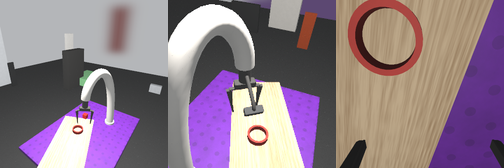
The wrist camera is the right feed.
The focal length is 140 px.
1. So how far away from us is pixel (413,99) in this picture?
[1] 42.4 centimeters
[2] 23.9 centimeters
[2] 23.9 centimeters
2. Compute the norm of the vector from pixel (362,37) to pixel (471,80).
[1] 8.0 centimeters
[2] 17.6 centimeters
[2] 17.6 centimeters
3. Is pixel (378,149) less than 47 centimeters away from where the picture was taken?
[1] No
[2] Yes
[2] Yes
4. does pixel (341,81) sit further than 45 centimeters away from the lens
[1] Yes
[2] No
[2] No
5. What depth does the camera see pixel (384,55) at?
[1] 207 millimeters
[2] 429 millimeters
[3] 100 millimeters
[1] 207 millimeters
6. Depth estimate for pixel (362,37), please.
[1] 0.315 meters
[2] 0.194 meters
[2] 0.194 meters
